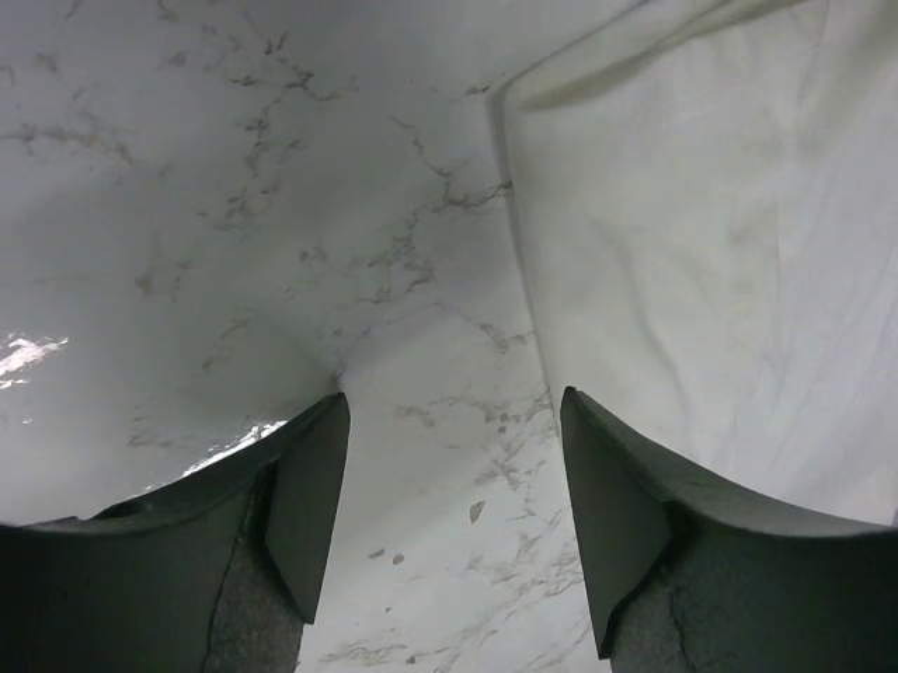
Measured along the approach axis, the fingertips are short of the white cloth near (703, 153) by 3 inches.
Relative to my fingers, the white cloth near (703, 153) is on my right.
